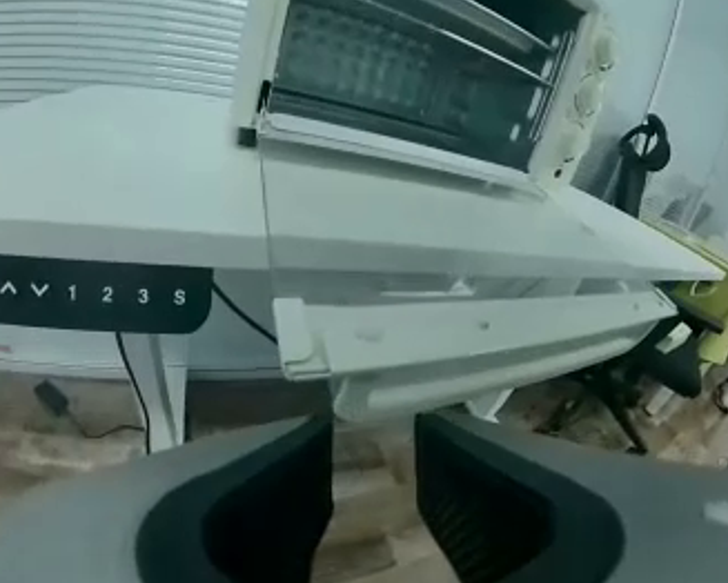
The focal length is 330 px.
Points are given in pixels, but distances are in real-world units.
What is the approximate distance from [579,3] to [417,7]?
20.1 cm

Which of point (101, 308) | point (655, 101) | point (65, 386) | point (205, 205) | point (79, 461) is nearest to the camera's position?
point (101, 308)

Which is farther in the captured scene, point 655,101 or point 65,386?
point 655,101

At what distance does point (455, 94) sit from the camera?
32.4 cm

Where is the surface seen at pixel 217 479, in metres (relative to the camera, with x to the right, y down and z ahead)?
(-0.034, 0.044, 0.070)

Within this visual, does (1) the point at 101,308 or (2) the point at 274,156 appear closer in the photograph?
(1) the point at 101,308

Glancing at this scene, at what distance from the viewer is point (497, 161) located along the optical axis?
15.03 inches

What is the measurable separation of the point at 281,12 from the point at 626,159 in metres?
1.24

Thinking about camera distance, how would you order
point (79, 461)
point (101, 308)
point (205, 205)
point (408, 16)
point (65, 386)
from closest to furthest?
point (101, 308), point (205, 205), point (408, 16), point (79, 461), point (65, 386)

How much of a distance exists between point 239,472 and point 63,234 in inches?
5.16

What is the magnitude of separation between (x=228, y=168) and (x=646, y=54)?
4.736 ft

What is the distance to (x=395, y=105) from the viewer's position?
12.16 inches

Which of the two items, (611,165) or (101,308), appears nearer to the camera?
(101,308)

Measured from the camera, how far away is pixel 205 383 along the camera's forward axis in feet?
3.24

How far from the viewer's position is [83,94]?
0.37 meters

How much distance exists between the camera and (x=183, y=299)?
0.15m

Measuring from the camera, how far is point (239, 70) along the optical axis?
22.5cm

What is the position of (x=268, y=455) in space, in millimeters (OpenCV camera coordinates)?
(-25, 43, 83)

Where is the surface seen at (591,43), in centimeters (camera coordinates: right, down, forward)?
(26.8, -28.5, 28.5)

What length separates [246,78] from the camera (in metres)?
0.23

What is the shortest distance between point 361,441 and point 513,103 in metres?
0.93

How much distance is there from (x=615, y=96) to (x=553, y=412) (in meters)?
1.26

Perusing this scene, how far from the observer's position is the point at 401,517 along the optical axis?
0.81m
